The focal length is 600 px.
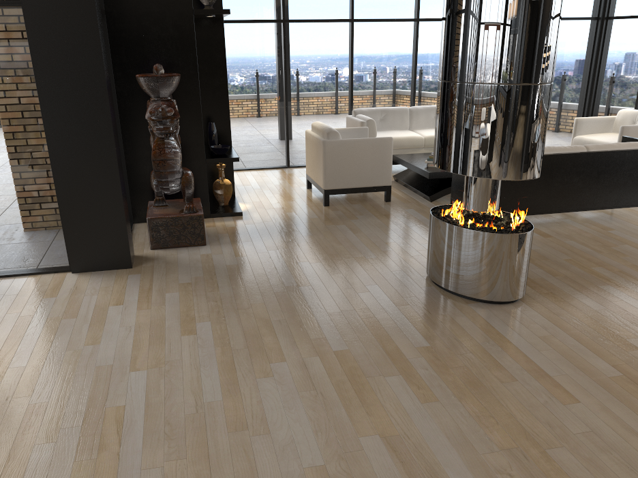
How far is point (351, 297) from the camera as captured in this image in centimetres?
444

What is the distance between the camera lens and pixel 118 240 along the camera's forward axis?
5.00 meters

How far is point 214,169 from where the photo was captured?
7.22 meters

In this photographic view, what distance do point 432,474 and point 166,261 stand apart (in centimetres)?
338

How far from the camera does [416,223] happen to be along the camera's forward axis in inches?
247

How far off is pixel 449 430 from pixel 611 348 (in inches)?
55.4

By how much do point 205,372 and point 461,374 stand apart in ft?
4.78

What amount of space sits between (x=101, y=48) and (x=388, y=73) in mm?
5495

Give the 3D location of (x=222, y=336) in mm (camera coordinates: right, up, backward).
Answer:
(-624, -627, -3843)

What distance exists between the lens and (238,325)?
4.00m

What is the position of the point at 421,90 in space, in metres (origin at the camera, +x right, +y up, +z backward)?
(1.56, 2.25, -9.46)

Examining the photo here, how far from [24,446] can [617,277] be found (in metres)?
4.30

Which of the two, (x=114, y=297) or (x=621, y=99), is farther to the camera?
(x=621, y=99)

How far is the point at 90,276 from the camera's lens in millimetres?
4907

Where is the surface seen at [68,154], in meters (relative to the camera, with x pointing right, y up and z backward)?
(-1.94, 0.65, -4.72)

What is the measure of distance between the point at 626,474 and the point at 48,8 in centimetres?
459

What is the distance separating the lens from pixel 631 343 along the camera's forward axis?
3687 mm

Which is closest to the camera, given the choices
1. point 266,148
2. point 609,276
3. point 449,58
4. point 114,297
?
point 449,58

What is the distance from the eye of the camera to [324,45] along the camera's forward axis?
894 centimetres

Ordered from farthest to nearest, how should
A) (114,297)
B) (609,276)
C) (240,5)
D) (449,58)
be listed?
(240,5) > (609,276) > (114,297) > (449,58)

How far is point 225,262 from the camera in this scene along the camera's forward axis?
5.20 m

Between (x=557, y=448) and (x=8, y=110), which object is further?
(x=8, y=110)

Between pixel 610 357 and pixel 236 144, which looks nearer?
pixel 610 357
